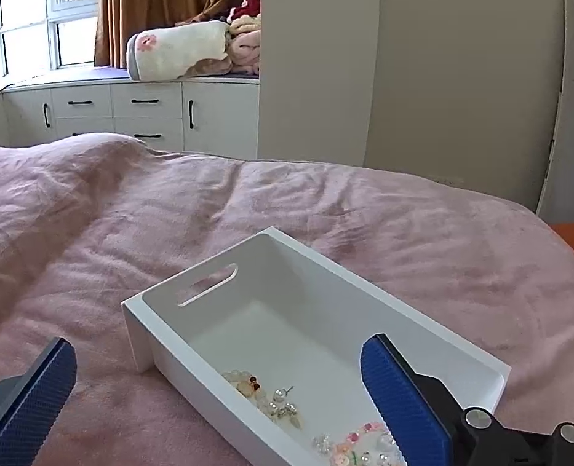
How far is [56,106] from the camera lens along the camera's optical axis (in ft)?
5.191

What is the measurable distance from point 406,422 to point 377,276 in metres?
0.430

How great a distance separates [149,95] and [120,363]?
59.29 inches

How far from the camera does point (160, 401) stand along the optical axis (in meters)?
0.321

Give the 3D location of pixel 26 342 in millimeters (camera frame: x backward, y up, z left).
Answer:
(-314, -117, 267)

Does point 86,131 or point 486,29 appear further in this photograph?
point 86,131

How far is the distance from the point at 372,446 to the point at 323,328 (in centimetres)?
14.0

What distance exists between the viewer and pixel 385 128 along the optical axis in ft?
4.230

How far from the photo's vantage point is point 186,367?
25.1 centimetres

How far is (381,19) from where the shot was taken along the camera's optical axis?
1091 mm

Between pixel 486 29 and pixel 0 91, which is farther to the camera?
pixel 0 91

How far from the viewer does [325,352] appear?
0.402 metres

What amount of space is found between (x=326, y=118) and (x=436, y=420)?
49.69 inches

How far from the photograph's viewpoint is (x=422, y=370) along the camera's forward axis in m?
0.324

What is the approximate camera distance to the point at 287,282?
1.360ft

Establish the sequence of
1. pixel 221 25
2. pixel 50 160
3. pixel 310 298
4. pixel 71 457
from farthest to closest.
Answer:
pixel 221 25, pixel 50 160, pixel 310 298, pixel 71 457

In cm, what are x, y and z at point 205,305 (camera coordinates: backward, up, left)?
(-38.5, -7.6, 8.5)

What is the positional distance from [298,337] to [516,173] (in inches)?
55.49

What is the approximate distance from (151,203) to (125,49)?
1629 millimetres

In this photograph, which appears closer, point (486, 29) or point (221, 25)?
point (486, 29)

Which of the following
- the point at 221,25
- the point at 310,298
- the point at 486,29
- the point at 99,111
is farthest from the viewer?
the point at 99,111

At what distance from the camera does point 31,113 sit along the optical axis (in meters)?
1.595

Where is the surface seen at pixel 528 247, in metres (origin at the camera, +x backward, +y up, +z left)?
(-0.603, -0.025, -0.457)
